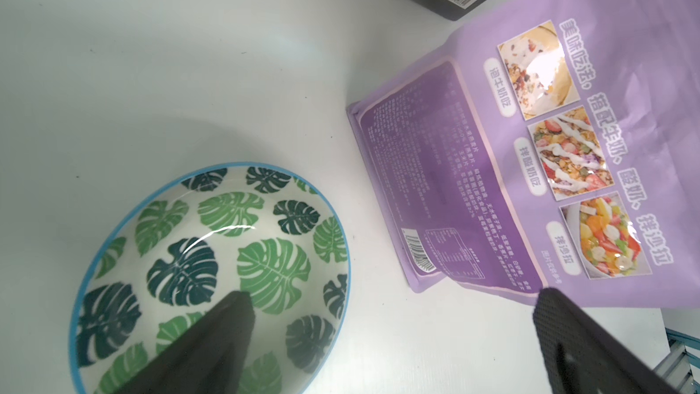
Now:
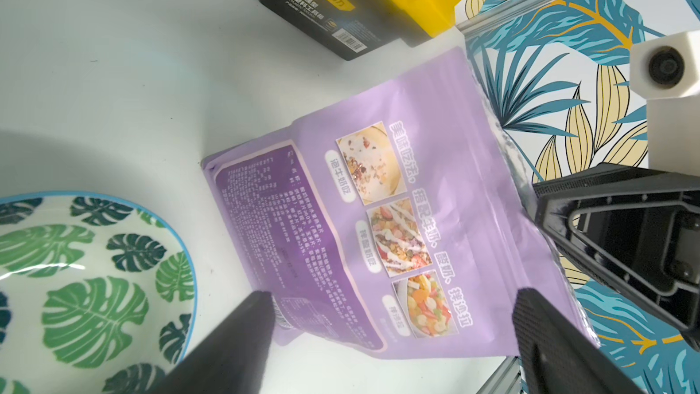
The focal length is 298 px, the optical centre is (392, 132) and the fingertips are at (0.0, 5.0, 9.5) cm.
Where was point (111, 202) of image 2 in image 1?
[274, 172]
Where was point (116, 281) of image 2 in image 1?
[283, 243]
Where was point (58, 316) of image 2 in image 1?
[247, 269]
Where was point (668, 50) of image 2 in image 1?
out of view
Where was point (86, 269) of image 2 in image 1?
[261, 231]
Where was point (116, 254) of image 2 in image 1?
[281, 219]
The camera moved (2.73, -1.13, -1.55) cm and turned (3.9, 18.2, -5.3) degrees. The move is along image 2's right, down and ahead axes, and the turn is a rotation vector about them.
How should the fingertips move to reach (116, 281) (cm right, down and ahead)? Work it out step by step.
Same point in image 1: (283, 243)
Lens distortion: small, but non-square pixels can throw off triangulation
Depth by eye ≈ 18.0 cm
Right of the camera ≈ -16.8 cm
Down from the camera ≈ 8.5 cm
Offset = (right, down, depth) - fingertips = (-16.8, 8.5, 18.0) - (0.0, 5.0, 9.5) = (-16.8, 3.5, 8.5) cm
Is that point where the fingertips would close? no
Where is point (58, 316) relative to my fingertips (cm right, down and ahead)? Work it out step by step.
Same point in image 1: (247, 269)
Lens distortion: small, but non-square pixels can throw off triangulation
Depth by eye ≈ 16.2 cm
Right of the camera ≈ -18.3 cm
Down from the camera ≈ 9.4 cm
Offset = (right, down, depth) - fingertips = (-18.3, 9.4, 16.2) - (0.0, 5.0, 9.5) = (-18.3, 4.4, 6.7) cm
Is that point where the fingertips would close? no
